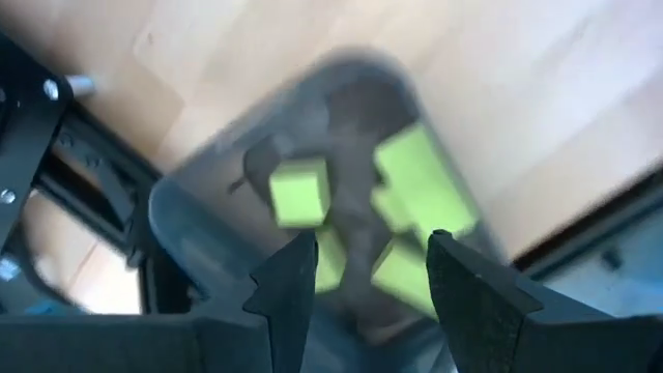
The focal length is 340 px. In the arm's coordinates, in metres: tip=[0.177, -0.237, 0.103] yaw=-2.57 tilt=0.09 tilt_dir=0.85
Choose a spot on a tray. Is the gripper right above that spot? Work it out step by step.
Tray: at (198, 208)
Where the gripper would land: (366, 158)
Error right in the picture ≈ -0.119 m
Error up in the picture ≈ -0.041 m
Picture right, in the arm's axes = (cos(yaw), sin(yaw)) = (cos(-2.57), sin(-2.57)) = (-0.841, -0.541)
Picture up, in the arm's axes = (-sin(yaw), cos(yaw)) = (0.541, -0.841)
Move = error right × picture right + error up × picture up = -0.119 × (-0.841, -0.541) + (-0.041) × (0.541, -0.841) = (0.078, 0.099) m
Target = tip + move = (0.177, -0.237) + (0.078, 0.099) = (0.255, -0.138) m
Length of the move = √(0.078² + 0.099²) = 0.126 m
Lined up (within 0.02 m)? 0.126 ≥ 0.02, so no
